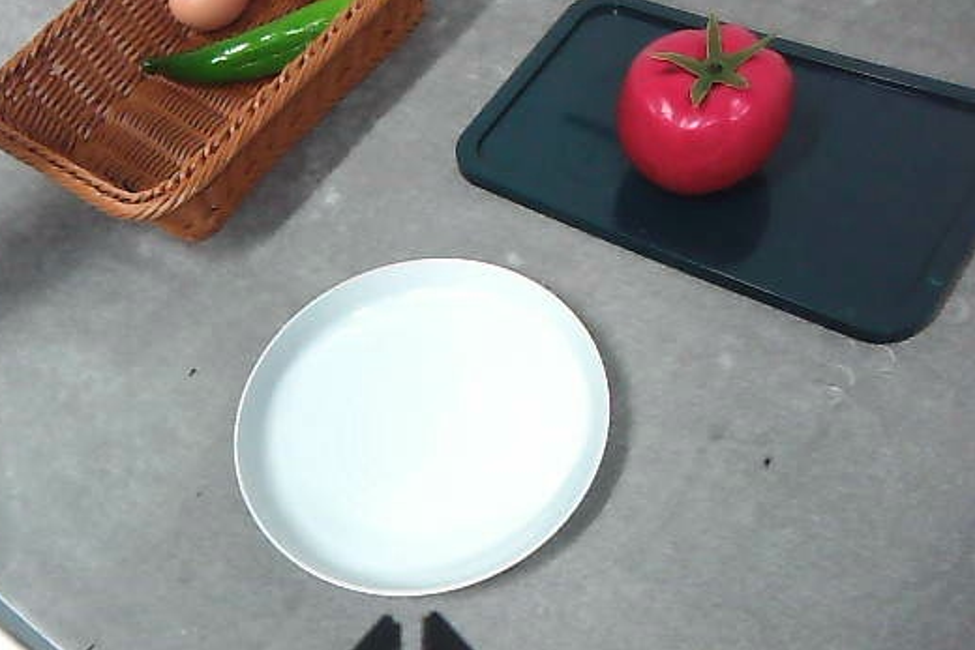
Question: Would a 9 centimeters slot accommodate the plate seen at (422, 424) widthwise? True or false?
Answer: false

